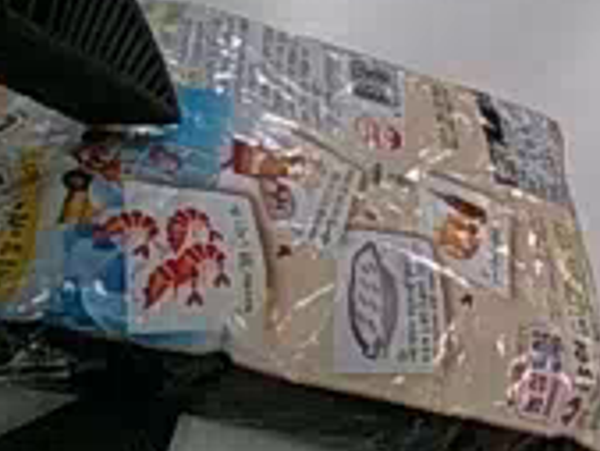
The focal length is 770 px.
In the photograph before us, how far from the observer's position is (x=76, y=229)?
188 mm

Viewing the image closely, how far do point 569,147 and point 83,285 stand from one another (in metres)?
0.30

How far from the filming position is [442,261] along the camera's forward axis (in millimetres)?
215

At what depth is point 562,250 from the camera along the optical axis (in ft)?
0.81

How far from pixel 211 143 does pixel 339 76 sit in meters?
0.07

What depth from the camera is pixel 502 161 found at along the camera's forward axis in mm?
265

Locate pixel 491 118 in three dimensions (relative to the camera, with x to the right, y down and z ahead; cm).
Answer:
(7.2, -4.0, 28.3)

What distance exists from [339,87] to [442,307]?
0.09m

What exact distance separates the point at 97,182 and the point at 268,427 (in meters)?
0.07

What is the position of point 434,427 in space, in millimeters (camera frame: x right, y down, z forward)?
(35, 53, 195)

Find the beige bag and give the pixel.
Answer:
[431,172]

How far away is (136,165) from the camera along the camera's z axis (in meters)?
0.20

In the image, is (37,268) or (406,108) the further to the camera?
(406,108)

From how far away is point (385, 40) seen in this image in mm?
402

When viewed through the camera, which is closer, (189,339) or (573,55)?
(189,339)

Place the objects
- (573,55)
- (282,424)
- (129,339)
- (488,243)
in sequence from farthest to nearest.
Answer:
(573,55) > (488,243) > (282,424) > (129,339)

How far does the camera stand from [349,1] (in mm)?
416

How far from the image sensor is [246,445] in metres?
0.21
